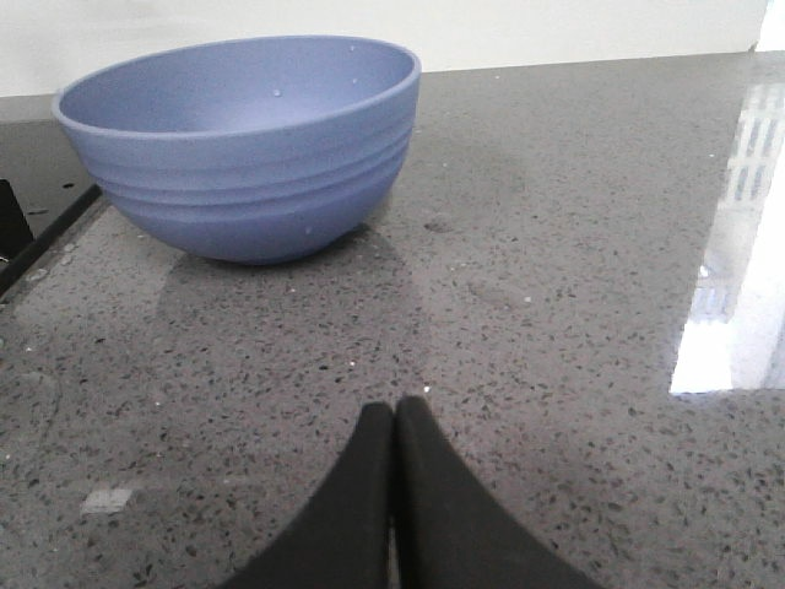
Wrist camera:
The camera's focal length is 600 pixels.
Query: Does the lighter blue ridged bowl measure less than 300 millimetres from side to side?
Result: yep
Query: Give me the depth of the speckled counter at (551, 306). Give it in mm.
Result: Estimated at 228 millimetres.
